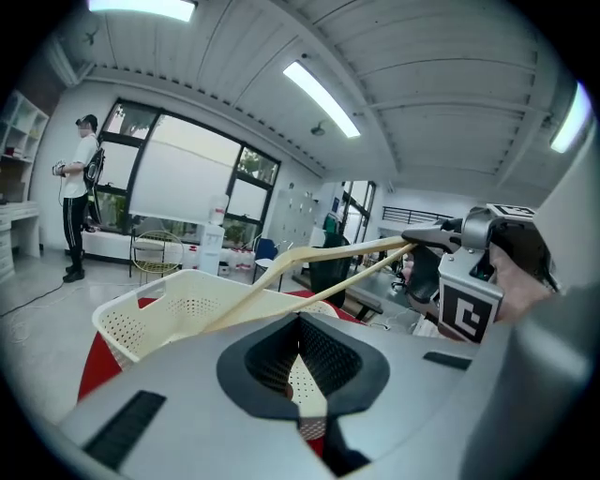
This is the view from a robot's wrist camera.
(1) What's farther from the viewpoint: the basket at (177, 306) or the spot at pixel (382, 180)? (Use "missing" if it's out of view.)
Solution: Probably the spot at pixel (382, 180).
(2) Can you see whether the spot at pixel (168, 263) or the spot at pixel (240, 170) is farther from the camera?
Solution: The spot at pixel (240, 170), I'd say.
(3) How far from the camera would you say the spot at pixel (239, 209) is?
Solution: 280 cm from the camera.
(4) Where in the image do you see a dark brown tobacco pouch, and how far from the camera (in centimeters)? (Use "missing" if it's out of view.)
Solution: missing
